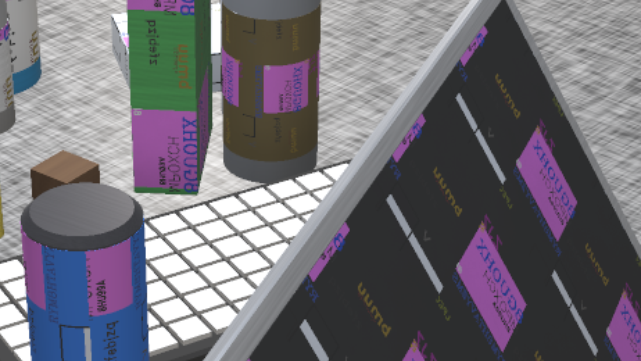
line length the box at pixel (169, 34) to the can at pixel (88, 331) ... 26.7 centimeters
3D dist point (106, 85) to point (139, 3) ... 18.8 centimeters
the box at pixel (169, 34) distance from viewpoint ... 98.2 centimeters
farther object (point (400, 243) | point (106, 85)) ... Point (106, 85)
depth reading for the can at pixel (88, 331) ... 75.9 centimeters
